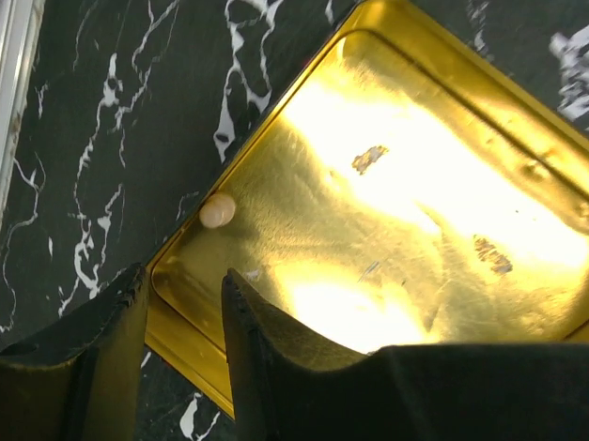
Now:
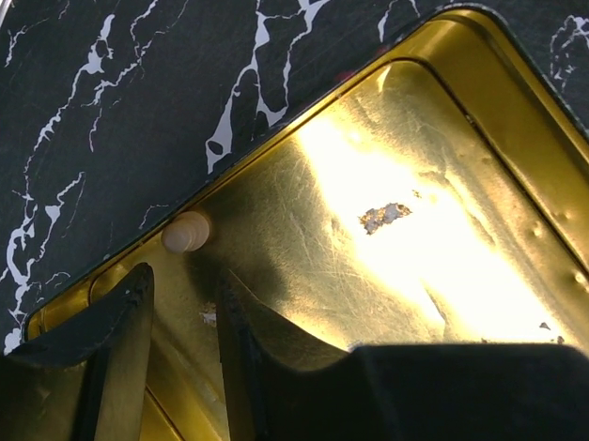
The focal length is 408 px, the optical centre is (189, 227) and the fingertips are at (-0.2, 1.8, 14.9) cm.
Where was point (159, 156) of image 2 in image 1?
[179, 156]
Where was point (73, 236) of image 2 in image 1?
[126, 238]
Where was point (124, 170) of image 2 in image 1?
[154, 174]
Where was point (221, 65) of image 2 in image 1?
[210, 72]
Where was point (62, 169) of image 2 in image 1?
[104, 186]
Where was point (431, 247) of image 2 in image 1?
[414, 171]
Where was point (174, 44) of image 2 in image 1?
[169, 65]
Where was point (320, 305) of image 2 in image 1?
[337, 241]
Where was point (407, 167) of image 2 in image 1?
[378, 113]
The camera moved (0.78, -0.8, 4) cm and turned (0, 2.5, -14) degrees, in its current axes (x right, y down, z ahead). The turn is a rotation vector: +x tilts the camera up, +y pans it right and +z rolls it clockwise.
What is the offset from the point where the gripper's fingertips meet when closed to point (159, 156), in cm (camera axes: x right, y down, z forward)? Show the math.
In image 1: (179, 156)
Lens distortion: small
Corrected for the turn = (179, 156) rotated by (0, -2.5, 14) degrees = (179, 153)
Shift in x = 179 - 159 = 20 px
Pixels from centre = 179 - 189 = -10 px
Depth = (focal length * move right - pixels from centre * move ahead) / shift = (408 * 0.78 - (-10) * 4) / 20 = (318.24 - (-40)) / 20 = 358.24 / 20 = 17.9 cm
Right of the camera = (x - centre x) * depth / focal length = (159 - 189) * 17.9 / 408 = -1.3 cm
Down from the camera = (y - centre y) * depth / focal length = (156 - 227) * 17.9 / 408 = -3.1 cm
Offset = (right, down, depth) - fingertips = (-1.3, -3.1, 17.9) - (-0.2, 1.8, 14.9) = (-1.1, -4.9, 3.0) cm
If I closed now, would that point be between the fingertips? no
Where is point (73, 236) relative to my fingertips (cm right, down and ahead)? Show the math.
In image 1: (126, 238)
Lens distortion: small
Corrected for the turn = (126, 238) rotated by (0, -2.5, 14) degrees = (107, 220)
Shift in x = 107 - 73 = 34 px
Pixels from centre = 107 - 189 = -82 px
Depth = (focal length * move right - pixels from centre * move ahead) / shift = (408 * 0.78 - (-82) * 4) / 34 = (318.24 - (-328)) / 34 = 646.24 / 34 = 19.0 cm
Right of the camera = (x - centre x) * depth / focal length = (73 - 189) * 19.0 / 408 = -5.4 cm
Down from the camera = (y - centre y) * depth / focal length = (236 - 227) * 19.0 / 408 = 0.4 cm
Offset = (right, down, depth) - fingertips = (-5.4, 0.4, 19.0) - (-0.2, 1.8, 14.9) = (-5.2, -1.4, 4.1) cm
If I closed now, would that point be between the fingertips? no
